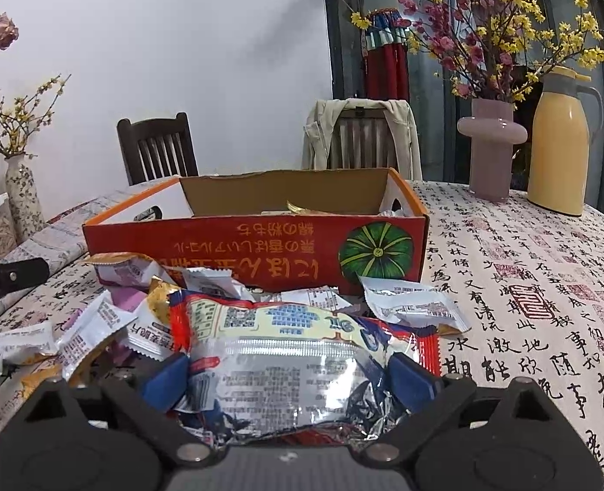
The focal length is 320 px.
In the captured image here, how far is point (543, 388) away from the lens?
146 mm

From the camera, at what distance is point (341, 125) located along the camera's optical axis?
140.1cm

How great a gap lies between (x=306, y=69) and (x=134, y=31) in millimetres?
1165

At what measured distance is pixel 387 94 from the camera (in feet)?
4.488

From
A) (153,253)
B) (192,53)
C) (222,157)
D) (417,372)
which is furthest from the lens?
(222,157)

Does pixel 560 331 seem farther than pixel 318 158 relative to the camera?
No

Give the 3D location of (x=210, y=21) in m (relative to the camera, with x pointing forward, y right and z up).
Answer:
(1.413, -0.478, 1.253)

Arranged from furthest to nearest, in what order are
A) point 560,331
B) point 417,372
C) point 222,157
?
1. point 222,157
2. point 560,331
3. point 417,372

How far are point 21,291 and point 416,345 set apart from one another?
423mm

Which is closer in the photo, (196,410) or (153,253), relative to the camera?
(196,410)

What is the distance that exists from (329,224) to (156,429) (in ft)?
0.647

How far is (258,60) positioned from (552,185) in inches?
69.75

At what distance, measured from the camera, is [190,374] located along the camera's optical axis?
0.115 meters

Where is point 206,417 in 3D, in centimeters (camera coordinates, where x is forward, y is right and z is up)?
(10.1, -3.4, -6.1)

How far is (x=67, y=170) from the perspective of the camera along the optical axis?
2.306 ft

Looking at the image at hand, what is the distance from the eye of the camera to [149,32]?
96.1 centimetres

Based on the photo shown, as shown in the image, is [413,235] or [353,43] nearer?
[413,235]

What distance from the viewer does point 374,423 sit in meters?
0.105

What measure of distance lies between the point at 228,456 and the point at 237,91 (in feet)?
6.689

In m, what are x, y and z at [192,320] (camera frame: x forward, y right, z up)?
(0.138, -0.050, -0.033)

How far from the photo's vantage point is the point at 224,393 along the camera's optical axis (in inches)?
4.15

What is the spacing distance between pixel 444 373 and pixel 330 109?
4.487 feet

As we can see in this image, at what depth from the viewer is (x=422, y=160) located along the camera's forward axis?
208.6 cm
